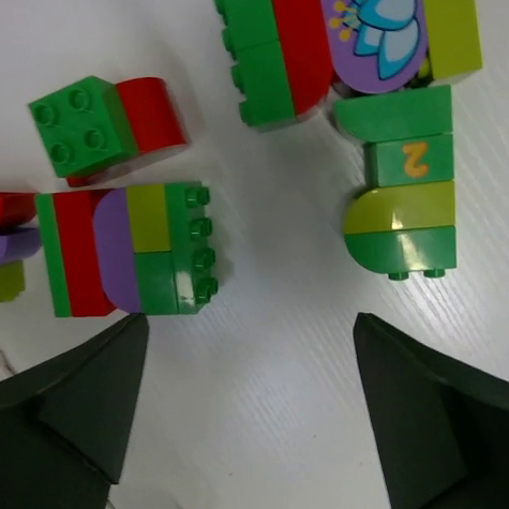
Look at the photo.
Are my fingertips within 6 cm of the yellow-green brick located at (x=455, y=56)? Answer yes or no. No.
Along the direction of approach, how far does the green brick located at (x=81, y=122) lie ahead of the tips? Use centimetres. 6.8 cm.
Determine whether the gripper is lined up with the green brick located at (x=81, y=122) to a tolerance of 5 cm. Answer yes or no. No.
